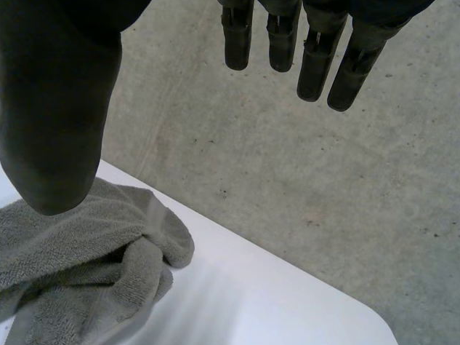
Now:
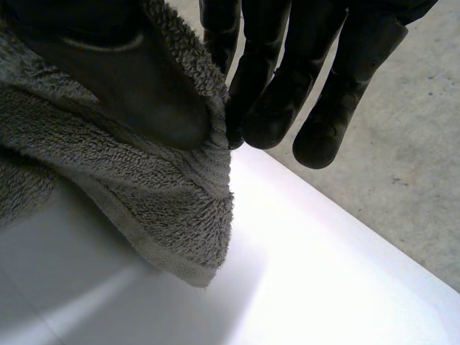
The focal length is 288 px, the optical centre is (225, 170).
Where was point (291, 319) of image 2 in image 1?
out of view
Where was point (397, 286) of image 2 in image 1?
[318, 324]
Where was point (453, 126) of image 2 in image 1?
[343, 173]
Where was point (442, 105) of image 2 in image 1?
[332, 157]
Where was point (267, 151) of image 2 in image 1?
[196, 210]
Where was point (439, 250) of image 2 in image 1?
[351, 275]
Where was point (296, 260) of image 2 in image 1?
[225, 334]
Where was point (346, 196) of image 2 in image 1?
[272, 241]
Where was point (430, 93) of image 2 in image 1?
[322, 148]
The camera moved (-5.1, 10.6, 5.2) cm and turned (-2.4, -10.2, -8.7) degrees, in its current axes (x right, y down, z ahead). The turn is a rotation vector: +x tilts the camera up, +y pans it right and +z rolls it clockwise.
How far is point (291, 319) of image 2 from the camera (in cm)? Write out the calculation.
Match in image 1: out of view, so can't triangulate
Estimated depth ≈ 27.3 cm
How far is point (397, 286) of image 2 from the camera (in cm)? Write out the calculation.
Match in image 1: (318, 324)
Lens distortion: small
With the camera's turn undone = (318, 324) rotated by (2.4, 10.2, 8.7) degrees = (350, 336)
Parallax in y = 336 − 286 = 50 px
Pixels from centre = 336 − 170 = 166 px
Depth = (focal length × move down − pixels from centre × move ahead) ÷ parallax = (288 × 10.6 − 166 × 5.2) ÷ 50 = (3052.8 − 863.2) ÷ 50 = 2189.6 ÷ 50 = 43.8 cm
